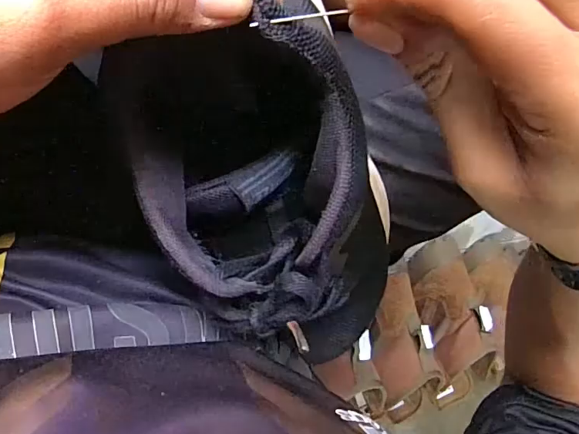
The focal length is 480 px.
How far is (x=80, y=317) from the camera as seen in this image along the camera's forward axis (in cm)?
20.0

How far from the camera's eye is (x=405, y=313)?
2.332ft

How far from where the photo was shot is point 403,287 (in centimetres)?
73.7

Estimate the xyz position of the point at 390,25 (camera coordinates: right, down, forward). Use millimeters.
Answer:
(32, -54, 131)

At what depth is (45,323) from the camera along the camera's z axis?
0.192 metres

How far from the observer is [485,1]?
0.316 ft

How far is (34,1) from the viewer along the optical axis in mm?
83

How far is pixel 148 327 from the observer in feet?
0.711

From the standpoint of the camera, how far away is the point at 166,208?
0.177m

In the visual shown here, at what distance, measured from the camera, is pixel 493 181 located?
0.458 ft
